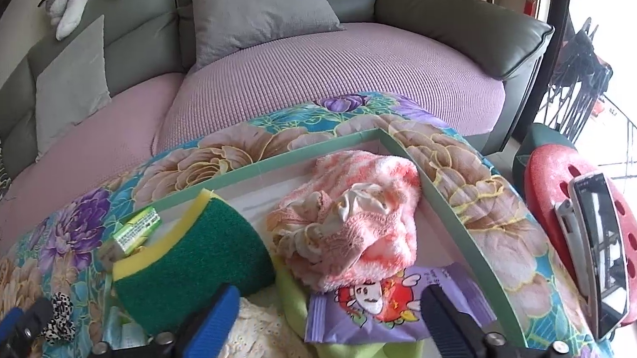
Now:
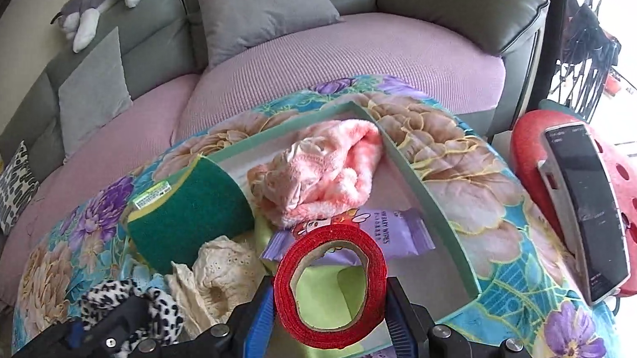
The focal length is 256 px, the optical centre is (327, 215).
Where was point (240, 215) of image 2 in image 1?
[259, 271]
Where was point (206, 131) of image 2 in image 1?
[195, 142]
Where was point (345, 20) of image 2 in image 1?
[345, 28]
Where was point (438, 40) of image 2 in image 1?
[444, 59]
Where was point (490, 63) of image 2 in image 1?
[492, 86]
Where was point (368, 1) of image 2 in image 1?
[366, 10]
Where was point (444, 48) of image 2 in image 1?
[450, 69]
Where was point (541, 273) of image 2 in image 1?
[567, 323]
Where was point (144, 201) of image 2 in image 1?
[127, 237]
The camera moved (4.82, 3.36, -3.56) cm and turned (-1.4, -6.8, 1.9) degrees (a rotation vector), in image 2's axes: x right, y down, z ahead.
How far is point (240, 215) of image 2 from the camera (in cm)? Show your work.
Same point in image 1: (259, 271)
Lens distortion: small
With the camera's turn undone = (259, 271) rotated by (1.4, 6.8, -1.9) degrees = (293, 265)
Shift in x = 293 - 240 = 53 px
Pixels from centre = 293 - 327 = -34 px
Depth = (focal length * move right - pixels from centre * move ahead) / shift = (256 * 4.82 - (-34) * (-3.56)) / 53 = (1233.92 - 121.04) / 53 = 1112.88 / 53 = 21.0 cm
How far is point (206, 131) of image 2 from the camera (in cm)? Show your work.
Same point in image 1: (195, 142)
Lens distortion: too large to triangulate
Estimated depth ~ 37.0 cm
